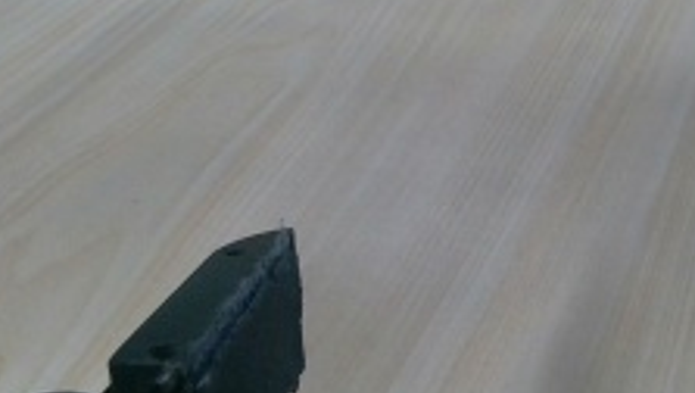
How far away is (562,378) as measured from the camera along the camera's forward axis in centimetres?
15.7

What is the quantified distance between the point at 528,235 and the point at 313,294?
0.200ft

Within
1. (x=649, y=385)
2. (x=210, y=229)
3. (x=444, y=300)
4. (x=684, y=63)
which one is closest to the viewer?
(x=649, y=385)

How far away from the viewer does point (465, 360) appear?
16.3 centimetres

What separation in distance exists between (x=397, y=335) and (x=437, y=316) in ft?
0.038

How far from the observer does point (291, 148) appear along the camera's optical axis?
0.215 meters

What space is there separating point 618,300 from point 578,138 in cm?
5.8

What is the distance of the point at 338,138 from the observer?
0.215 meters

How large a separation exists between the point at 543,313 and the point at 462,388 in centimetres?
3.0

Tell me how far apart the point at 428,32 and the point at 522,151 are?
6.4 cm

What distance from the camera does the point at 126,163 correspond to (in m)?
0.217

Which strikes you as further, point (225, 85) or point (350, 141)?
point (225, 85)

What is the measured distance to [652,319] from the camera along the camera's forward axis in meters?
0.163

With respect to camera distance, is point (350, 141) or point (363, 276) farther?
point (350, 141)

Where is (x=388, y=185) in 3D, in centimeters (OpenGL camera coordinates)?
(1.3, 0.3, -20.1)

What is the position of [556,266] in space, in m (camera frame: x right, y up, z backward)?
(0.057, -0.019, -0.177)

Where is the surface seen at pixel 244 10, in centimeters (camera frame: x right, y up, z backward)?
(-3.6, 6.7, -26.0)

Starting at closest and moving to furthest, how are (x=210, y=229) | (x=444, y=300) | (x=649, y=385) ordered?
(x=649, y=385)
(x=444, y=300)
(x=210, y=229)

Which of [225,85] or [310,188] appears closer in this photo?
[310,188]

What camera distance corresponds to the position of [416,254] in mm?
185

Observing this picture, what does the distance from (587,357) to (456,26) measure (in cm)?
13.3

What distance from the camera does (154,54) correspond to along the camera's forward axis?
24.8cm

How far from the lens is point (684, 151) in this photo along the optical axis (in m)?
0.196
